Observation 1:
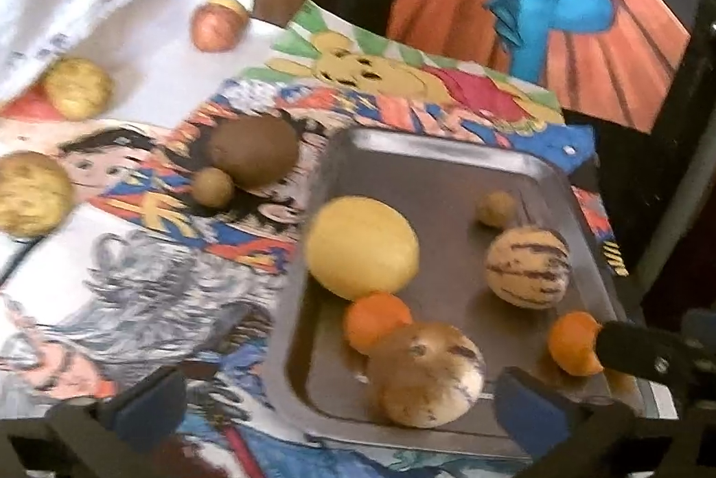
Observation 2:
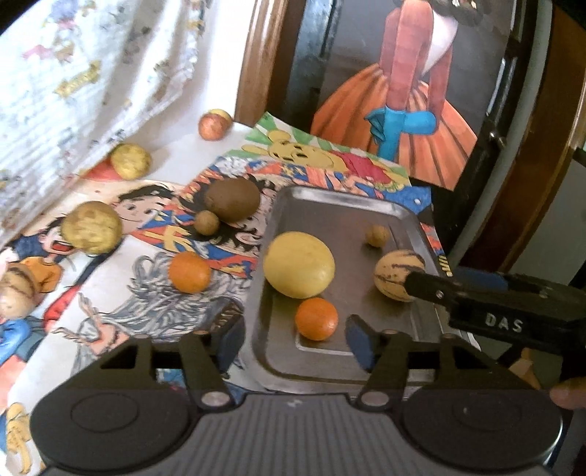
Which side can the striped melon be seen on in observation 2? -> right
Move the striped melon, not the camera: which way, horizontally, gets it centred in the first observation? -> left
